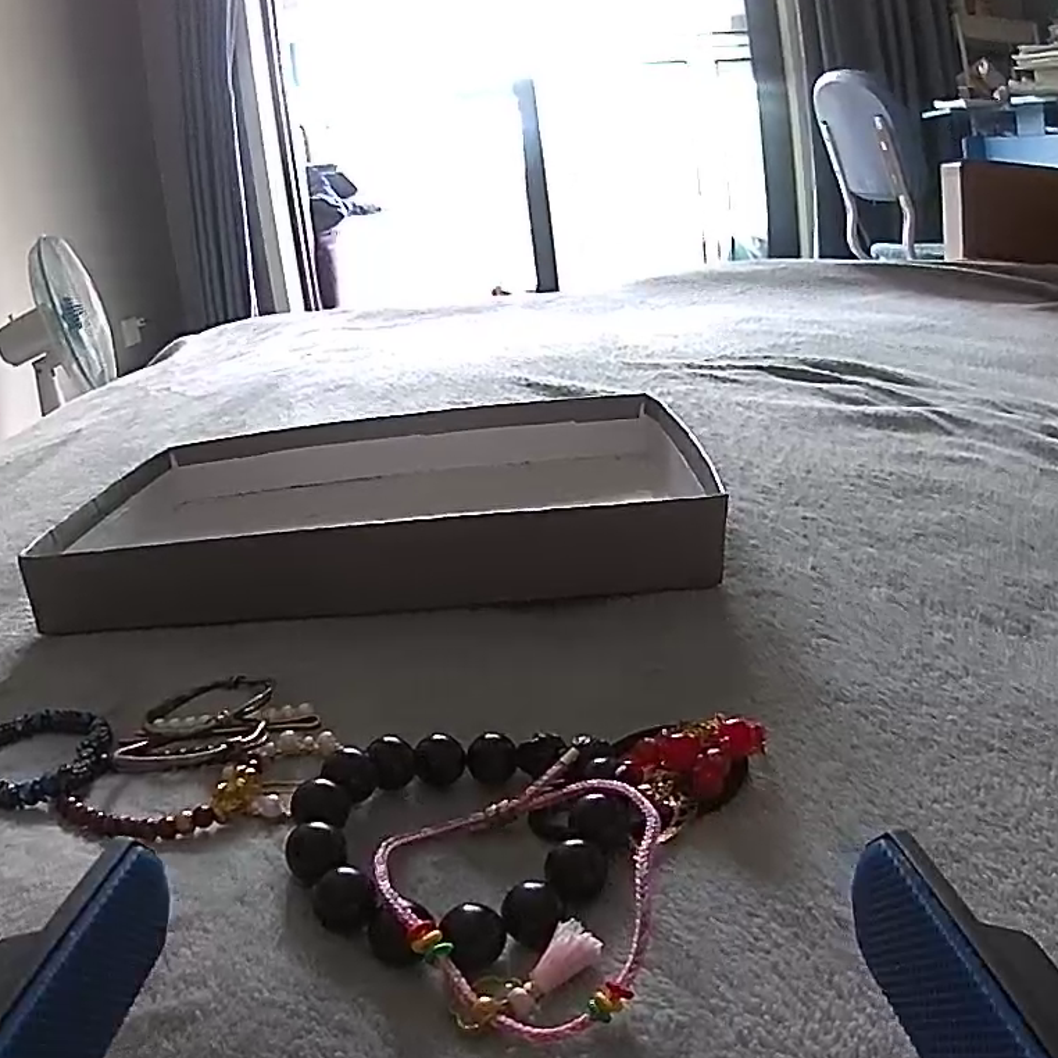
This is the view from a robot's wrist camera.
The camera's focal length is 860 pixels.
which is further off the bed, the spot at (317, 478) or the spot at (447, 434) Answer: spot at (447, 434)
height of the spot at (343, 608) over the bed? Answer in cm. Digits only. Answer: 0.0
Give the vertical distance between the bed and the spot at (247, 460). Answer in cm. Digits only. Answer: 1.8
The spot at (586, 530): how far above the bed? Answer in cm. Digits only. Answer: 2.7
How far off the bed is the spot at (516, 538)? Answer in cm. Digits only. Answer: 2.6
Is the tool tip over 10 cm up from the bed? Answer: No.
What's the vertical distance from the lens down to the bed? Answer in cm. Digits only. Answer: 13.8
